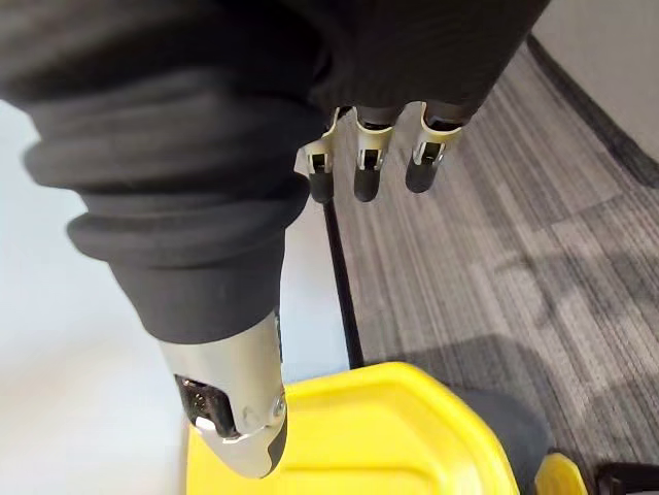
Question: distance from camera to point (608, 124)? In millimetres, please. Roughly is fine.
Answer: I'd say 572 mm.

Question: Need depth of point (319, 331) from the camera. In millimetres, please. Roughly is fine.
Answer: Depth: 695 mm.

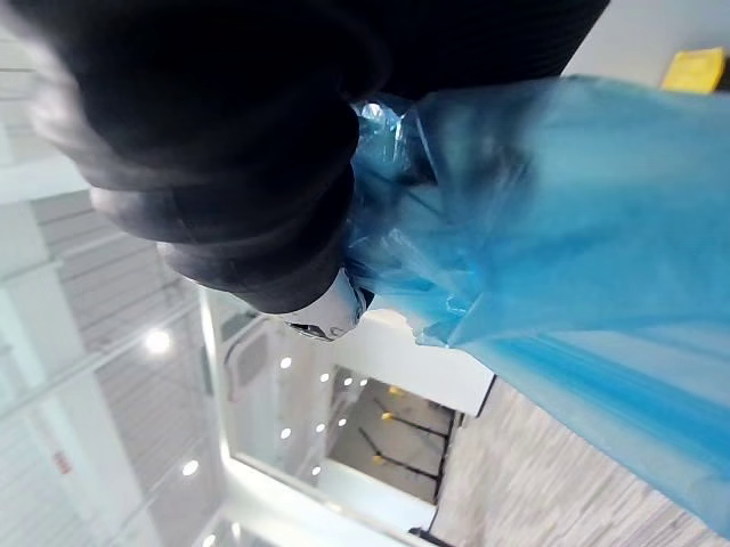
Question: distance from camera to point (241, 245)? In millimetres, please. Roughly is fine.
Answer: I'd say 98 mm.

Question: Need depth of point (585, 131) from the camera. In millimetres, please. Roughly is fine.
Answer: Depth: 78 mm.

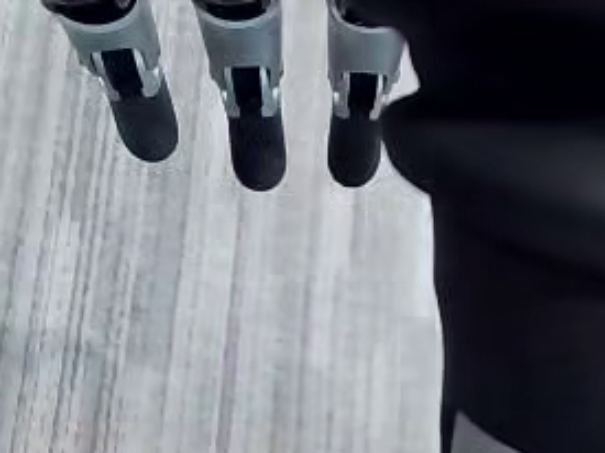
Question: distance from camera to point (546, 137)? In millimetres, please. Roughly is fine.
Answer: I'd say 55 mm.

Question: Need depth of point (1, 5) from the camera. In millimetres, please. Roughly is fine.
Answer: Depth: 512 mm.

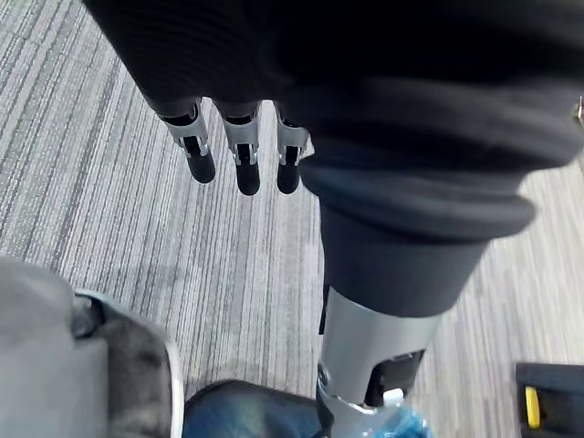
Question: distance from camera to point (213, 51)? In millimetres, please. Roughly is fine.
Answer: I'd say 61 mm.

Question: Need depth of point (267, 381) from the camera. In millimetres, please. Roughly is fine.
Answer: Depth: 466 mm.

